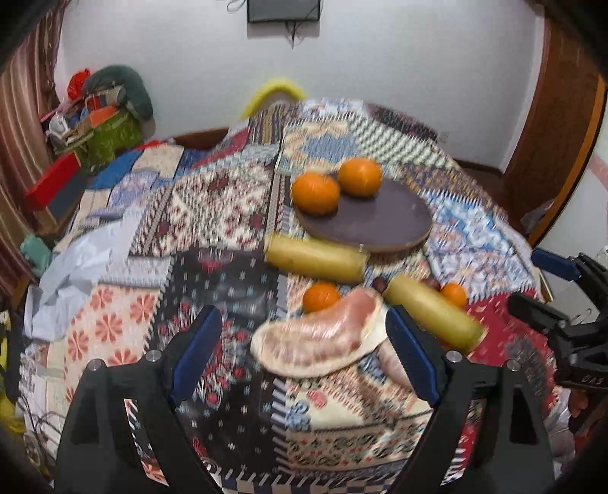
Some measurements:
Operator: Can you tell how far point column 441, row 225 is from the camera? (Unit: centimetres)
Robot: 30.4 centimetres
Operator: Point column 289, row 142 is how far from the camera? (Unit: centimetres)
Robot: 48.2 centimetres
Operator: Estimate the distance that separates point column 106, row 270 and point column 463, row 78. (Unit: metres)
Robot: 2.047 metres
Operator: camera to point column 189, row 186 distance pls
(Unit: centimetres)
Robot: 34.0 centimetres
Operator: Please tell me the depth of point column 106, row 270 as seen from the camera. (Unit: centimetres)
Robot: 24.6 centimetres
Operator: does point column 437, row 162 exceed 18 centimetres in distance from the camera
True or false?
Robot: true
